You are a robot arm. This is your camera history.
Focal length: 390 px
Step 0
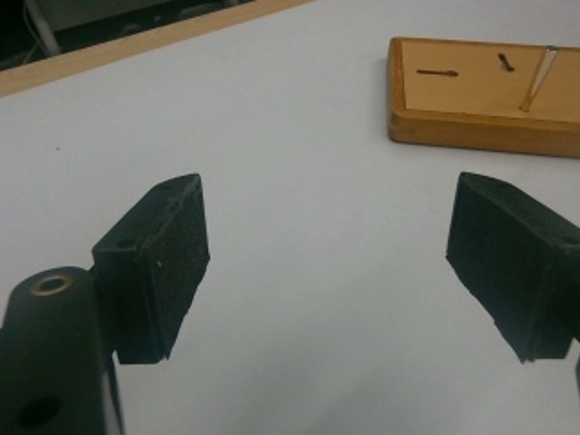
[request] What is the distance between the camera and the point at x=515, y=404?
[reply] 15cm.
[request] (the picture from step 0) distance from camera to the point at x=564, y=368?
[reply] 16cm.
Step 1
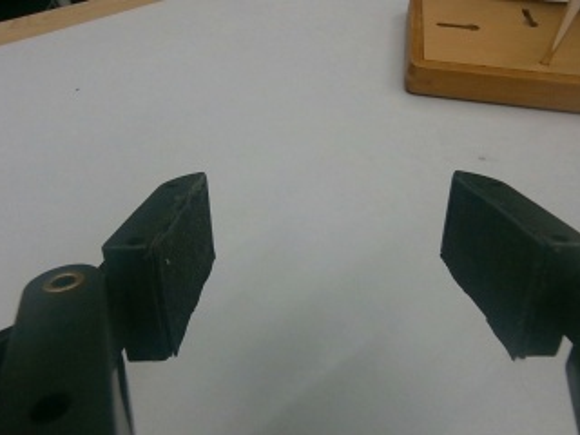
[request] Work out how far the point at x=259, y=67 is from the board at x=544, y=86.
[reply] 19cm.
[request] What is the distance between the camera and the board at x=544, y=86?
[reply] 24cm.
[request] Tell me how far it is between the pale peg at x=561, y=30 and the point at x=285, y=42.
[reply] 19cm.
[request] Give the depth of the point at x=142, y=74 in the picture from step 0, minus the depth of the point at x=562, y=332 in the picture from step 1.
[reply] 26cm.
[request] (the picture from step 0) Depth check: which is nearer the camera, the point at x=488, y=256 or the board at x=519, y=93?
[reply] The point at x=488, y=256.
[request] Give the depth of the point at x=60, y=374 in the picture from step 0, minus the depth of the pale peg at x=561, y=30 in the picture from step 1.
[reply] -18cm.
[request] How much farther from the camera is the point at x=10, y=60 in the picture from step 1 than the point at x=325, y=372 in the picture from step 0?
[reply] 14cm.
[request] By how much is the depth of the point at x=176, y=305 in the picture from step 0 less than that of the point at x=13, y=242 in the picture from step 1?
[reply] 11cm.
